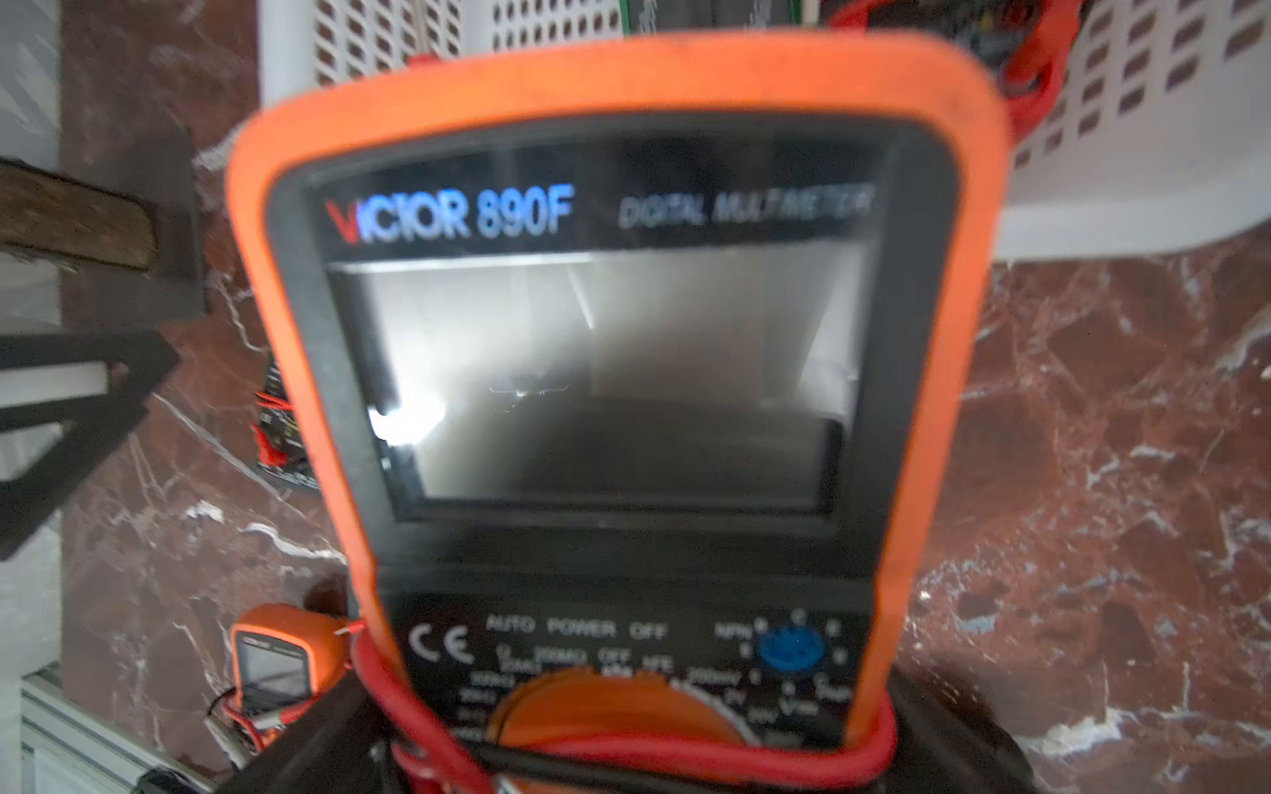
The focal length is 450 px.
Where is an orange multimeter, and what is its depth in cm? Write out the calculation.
Pixel: (619, 271)
Opposite edges: (286, 381), (960, 392)
Size in pixels = sqrt((960 - 286)^2 + (392 - 381)^2) = 674 px
True size: about 7.9 cm
Depth = focal length * true size / size in pixels = 450 * 7.9 / 674 = 5.3 cm
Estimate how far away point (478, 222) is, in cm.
4.8
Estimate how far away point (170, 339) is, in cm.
38.9
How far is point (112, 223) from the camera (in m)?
0.353
